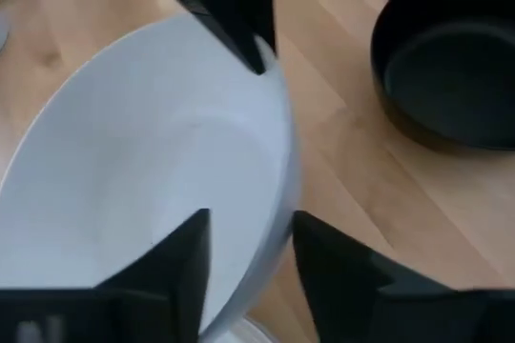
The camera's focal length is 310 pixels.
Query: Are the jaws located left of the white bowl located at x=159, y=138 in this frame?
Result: no
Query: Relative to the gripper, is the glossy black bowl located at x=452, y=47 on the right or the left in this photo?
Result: right
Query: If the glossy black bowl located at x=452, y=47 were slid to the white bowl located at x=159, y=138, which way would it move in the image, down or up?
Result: down
